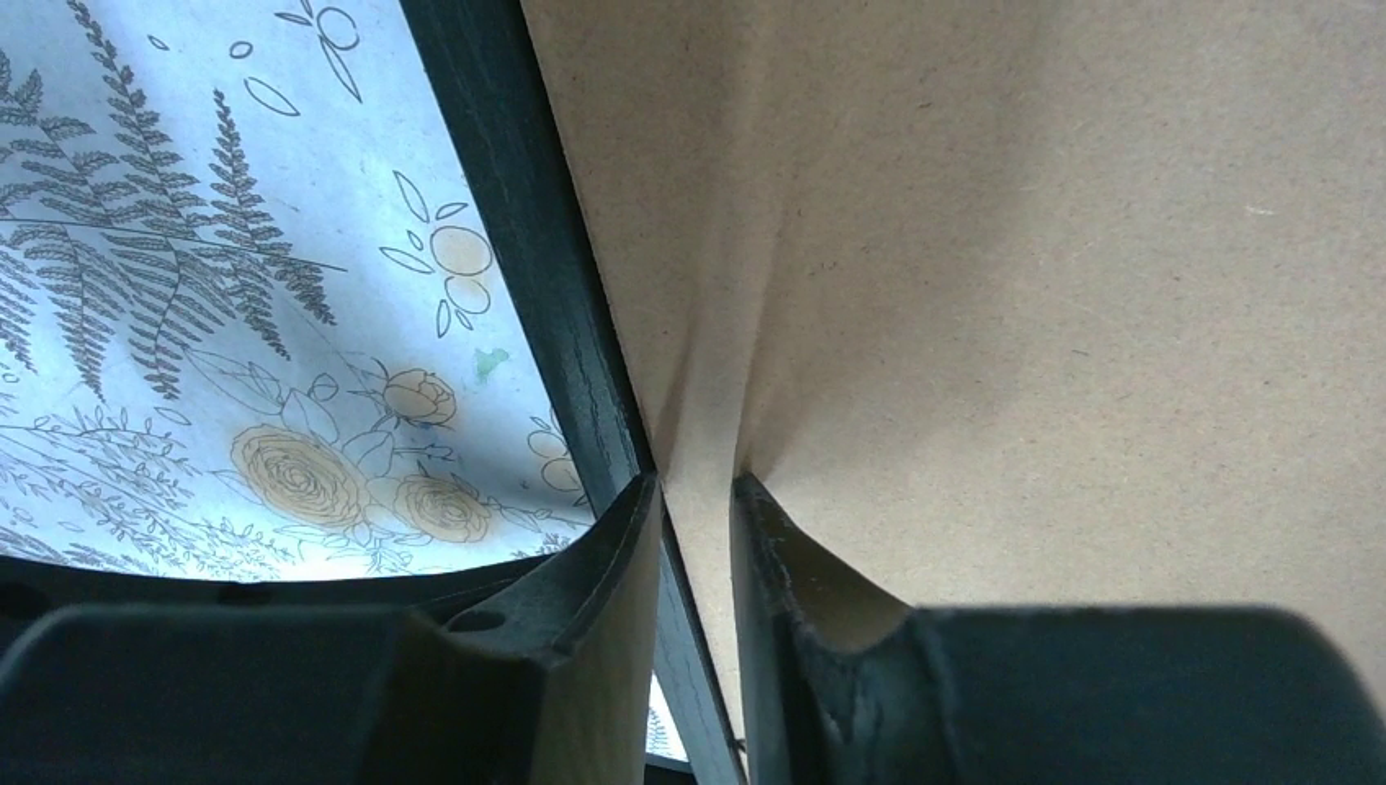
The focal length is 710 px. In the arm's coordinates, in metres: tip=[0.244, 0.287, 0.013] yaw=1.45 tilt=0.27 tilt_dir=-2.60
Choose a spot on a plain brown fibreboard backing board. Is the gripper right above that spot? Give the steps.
Plain brown fibreboard backing board: pixel (989, 228)
Spot straight below the gripper: (698, 477)
Offset right in the picture ≈ 0.046 m
Offset up in the picture ≈ 0.061 m
Picture right, in the arm's axes = (cos(yaw), sin(yaw)) = (cos(1.45), sin(1.45)) = (0.121, 0.993)
Picture up, in the arm's axes = (-sin(yaw), cos(yaw)) = (-0.993, 0.121)
Move = offset right × picture right + offset up × picture up = 0.046 × (0.121, 0.993) + 0.061 × (-0.993, 0.121) = (-0.055, 0.053) m
Goal = tip + move = (0.244, 0.287) + (-0.055, 0.053) = (0.189, 0.340) m
Length of the move = √((-0.055)² + 0.053²) = 0.076 m
Lined up (within 0.02 m)? 0.076 ≥ 0.02, so no
